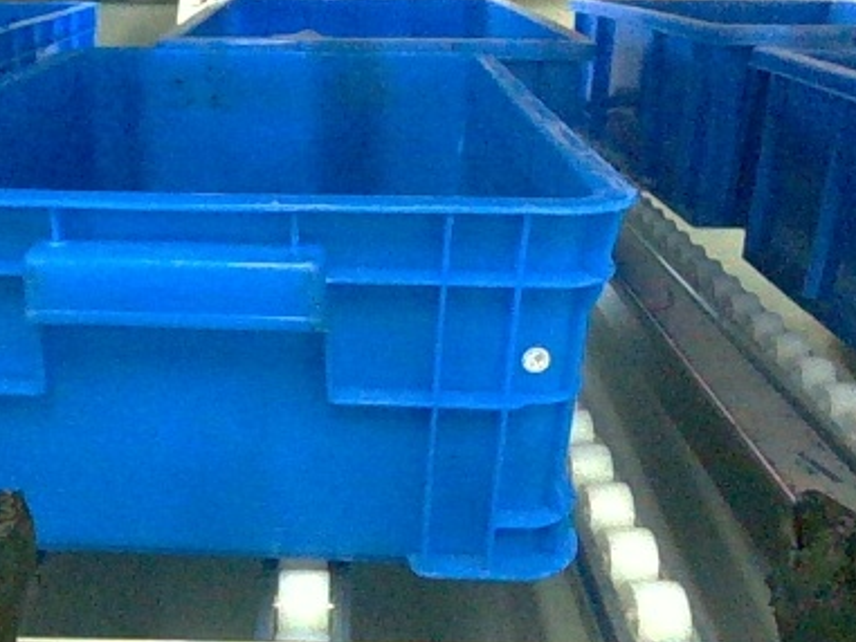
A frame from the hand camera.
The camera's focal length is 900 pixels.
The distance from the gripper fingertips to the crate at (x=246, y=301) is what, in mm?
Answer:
212
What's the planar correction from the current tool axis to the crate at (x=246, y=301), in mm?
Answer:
35 to the left and 78 down
